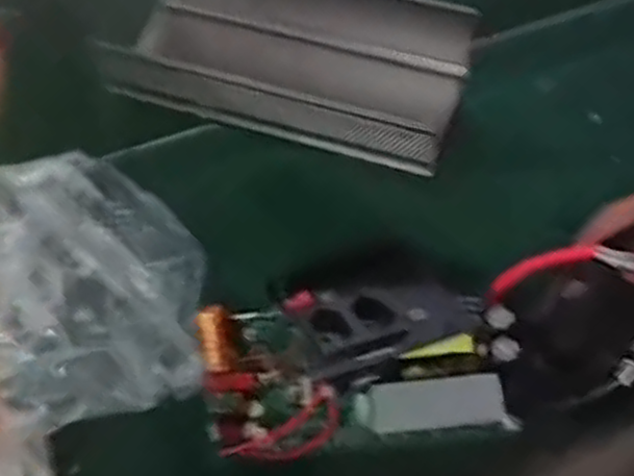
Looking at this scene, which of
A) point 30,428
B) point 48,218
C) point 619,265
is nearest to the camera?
point 619,265

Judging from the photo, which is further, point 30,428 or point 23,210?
point 23,210

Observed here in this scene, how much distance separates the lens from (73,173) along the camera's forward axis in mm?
537

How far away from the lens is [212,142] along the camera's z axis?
0.56 m

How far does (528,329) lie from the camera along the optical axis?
47.5cm

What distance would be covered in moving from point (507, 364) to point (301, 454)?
13.2 cm

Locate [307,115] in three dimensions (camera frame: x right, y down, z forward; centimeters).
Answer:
(-0.6, -8.0, 53.0)

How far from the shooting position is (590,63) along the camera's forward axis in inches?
22.58

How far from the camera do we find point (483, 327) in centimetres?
47.6

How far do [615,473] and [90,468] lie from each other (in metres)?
0.36

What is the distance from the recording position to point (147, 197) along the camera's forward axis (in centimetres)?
53.0

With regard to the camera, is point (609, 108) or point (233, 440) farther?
point (609, 108)

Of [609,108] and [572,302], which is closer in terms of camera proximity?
[572,302]

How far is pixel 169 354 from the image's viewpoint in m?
0.48

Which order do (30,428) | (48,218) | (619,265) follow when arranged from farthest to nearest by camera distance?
(48,218) → (30,428) → (619,265)

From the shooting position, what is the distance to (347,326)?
0.45 meters

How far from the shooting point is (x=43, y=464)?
0.48 m

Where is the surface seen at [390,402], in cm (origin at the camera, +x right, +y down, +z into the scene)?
(4.2, 9.4, 46.2)

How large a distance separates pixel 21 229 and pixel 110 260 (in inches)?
2.60

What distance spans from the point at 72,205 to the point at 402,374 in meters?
0.24

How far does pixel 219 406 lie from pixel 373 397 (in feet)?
0.30

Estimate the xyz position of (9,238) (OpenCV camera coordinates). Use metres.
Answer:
(-0.204, 0.000, 0.535)

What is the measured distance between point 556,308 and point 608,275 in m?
0.04
